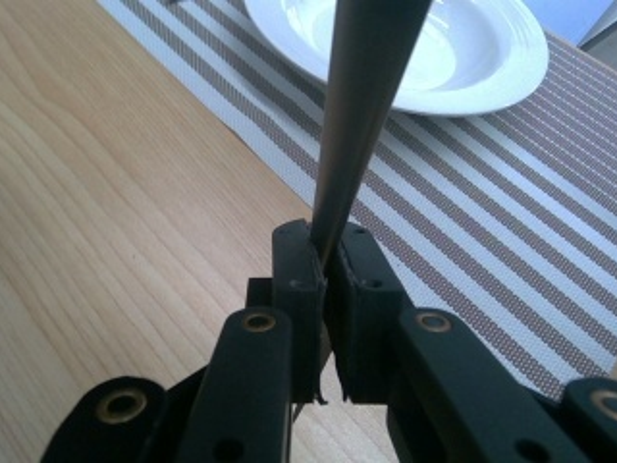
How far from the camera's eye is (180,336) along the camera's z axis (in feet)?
0.594

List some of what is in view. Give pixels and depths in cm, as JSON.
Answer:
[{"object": "white round ceramic plate", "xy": [471, 58], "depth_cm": 30.6}]

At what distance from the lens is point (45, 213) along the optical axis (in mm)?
200

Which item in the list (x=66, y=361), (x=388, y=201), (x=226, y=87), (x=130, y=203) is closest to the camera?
(x=66, y=361)

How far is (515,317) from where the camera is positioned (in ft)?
0.719

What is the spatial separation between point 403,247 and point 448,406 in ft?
0.589

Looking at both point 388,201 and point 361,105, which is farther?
point 388,201

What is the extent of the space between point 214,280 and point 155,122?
109 mm

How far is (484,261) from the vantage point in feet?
0.768

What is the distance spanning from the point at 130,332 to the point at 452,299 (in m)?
0.156

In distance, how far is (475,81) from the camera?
0.282 m

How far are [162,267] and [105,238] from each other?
0.108 feet

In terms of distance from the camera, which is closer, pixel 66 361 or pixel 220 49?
pixel 66 361

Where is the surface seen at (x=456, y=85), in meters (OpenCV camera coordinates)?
(0.099, -0.098, 0.289)

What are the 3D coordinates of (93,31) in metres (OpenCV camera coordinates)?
(-0.146, -0.136, 0.274)

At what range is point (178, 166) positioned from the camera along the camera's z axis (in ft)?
0.749

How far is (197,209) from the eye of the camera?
21.6 cm

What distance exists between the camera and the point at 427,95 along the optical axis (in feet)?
0.826
